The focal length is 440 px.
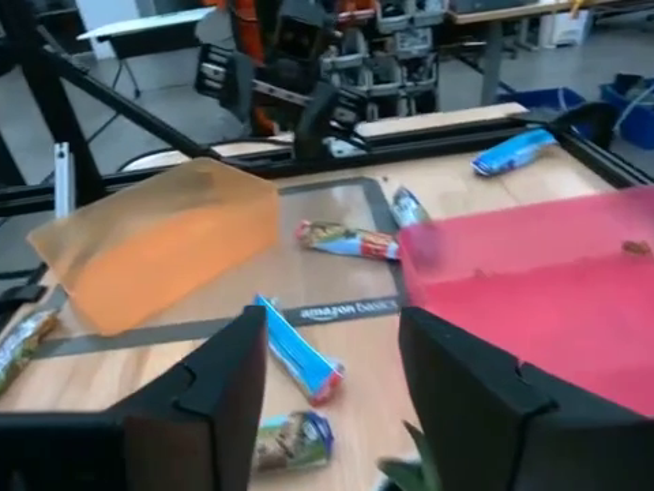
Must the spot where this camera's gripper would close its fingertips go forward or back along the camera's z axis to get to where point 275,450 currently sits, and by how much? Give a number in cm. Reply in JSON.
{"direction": "forward", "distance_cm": 18.5}

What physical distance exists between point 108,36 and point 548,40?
4.025 m

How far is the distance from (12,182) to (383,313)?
330.0 cm

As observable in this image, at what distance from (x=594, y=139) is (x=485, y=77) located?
2076mm

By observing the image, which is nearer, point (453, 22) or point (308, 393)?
point (308, 393)

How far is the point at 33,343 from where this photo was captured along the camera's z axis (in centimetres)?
41.8

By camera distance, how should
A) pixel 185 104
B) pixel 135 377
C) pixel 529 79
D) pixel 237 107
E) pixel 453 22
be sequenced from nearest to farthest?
1. pixel 135 377
2. pixel 237 107
3. pixel 453 22
4. pixel 529 79
5. pixel 185 104

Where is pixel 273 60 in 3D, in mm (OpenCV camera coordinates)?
(-58, -195, 462)

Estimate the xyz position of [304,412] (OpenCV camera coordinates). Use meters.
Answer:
(-0.017, 0.119, 0.313)

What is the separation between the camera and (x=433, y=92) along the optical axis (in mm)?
2268

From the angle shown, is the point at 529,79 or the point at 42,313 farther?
the point at 529,79

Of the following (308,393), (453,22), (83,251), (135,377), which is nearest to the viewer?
(308,393)

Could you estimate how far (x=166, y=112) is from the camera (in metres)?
3.852

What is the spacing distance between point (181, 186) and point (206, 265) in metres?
0.172

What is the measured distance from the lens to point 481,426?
7.2cm

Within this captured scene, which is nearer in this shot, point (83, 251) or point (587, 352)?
point (587, 352)

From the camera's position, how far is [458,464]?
0.260 ft

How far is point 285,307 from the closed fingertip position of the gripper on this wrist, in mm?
339

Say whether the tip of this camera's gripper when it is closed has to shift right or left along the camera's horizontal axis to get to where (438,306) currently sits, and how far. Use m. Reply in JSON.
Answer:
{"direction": "right", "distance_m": 0.101}

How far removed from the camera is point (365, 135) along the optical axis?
0.764 meters

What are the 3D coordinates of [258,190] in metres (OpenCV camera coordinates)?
(-0.085, -0.067, 0.536)

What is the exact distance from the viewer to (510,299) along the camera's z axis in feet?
1.386

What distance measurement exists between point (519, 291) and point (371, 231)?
177 mm

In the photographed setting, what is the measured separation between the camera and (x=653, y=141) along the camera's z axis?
2.408m

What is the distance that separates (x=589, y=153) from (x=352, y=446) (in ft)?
1.671

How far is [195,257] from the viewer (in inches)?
18.15

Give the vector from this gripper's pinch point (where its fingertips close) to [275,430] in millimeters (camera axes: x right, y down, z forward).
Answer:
(-38, 111, 199)
